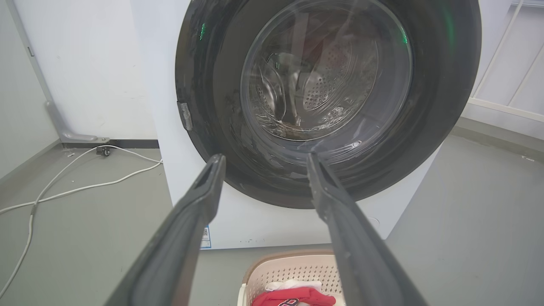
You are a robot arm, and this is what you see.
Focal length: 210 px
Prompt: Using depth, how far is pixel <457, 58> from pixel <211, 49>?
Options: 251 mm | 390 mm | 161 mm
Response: 390 mm

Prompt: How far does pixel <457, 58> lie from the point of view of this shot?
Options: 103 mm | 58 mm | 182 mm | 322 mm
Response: 322 mm

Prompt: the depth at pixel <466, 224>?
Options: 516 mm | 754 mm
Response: 754 mm

